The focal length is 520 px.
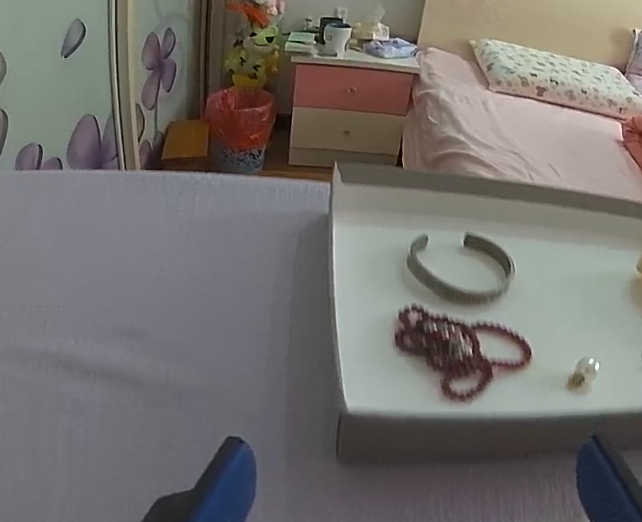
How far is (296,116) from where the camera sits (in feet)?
6.295

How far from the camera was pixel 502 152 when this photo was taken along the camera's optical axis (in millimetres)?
1251

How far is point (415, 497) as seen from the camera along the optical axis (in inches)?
7.50

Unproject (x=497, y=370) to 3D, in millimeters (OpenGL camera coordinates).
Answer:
(89, -55, -247)

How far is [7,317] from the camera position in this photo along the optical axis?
0.261 m

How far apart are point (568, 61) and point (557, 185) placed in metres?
1.027

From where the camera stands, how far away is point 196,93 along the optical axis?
6.878 feet

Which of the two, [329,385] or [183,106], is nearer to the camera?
[329,385]

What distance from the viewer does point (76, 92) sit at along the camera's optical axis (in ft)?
3.653

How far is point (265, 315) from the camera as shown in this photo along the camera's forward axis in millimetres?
275

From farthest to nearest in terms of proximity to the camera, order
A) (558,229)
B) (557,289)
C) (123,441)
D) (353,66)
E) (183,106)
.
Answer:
1. (183,106)
2. (353,66)
3. (558,229)
4. (557,289)
5. (123,441)

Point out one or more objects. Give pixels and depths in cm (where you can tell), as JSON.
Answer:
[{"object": "tray", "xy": [589, 434]}, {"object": "silver cuff", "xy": [460, 268], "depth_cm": 31.4}]

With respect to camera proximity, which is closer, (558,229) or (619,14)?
(558,229)

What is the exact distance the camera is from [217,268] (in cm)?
30.6

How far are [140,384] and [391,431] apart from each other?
122 millimetres

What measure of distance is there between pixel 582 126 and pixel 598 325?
1.488 m

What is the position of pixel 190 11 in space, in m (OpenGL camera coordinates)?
(-0.536, 0.961, -1.797)

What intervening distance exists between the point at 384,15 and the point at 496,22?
0.463 meters
